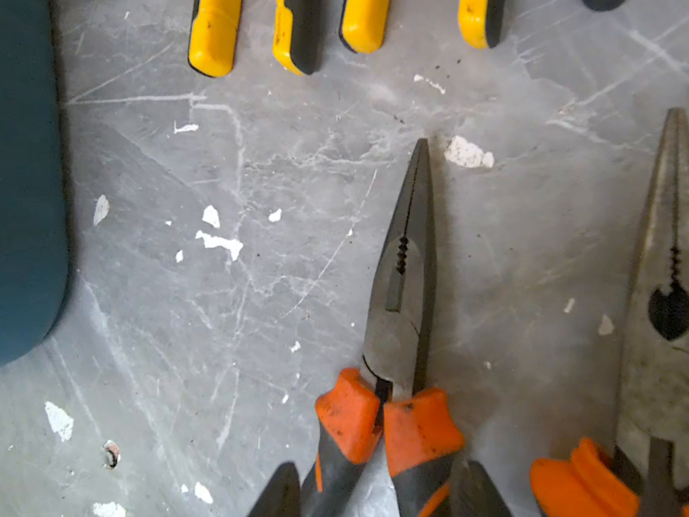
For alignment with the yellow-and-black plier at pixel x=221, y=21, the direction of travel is left.
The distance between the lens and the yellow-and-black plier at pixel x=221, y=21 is 173 mm.
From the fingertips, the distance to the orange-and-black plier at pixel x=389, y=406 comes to 31 mm.
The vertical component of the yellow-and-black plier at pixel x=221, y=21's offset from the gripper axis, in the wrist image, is 75 mm up.
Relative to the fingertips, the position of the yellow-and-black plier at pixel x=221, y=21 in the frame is higher.
